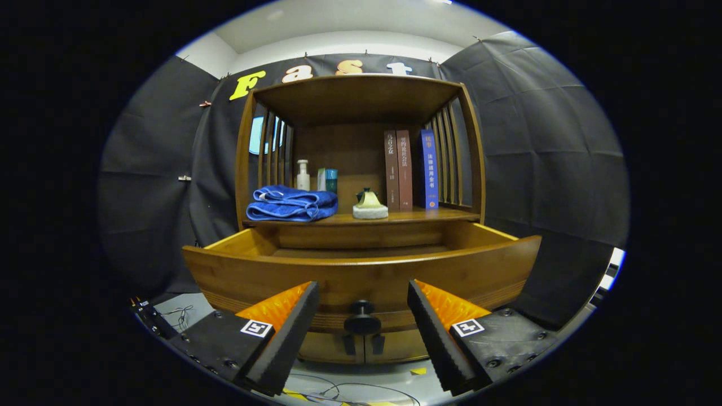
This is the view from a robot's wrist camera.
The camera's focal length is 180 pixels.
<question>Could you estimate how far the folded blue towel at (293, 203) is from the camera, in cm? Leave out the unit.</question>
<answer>35.4</answer>
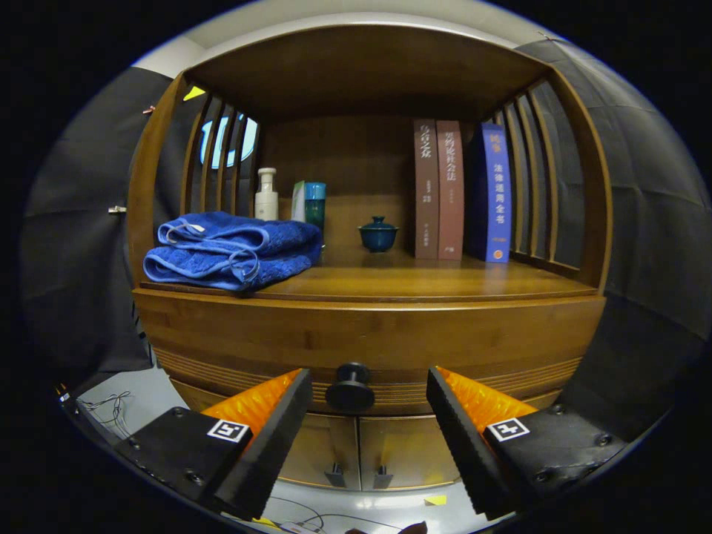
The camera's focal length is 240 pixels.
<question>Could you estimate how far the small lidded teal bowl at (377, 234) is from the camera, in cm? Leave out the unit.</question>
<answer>40.3</answer>
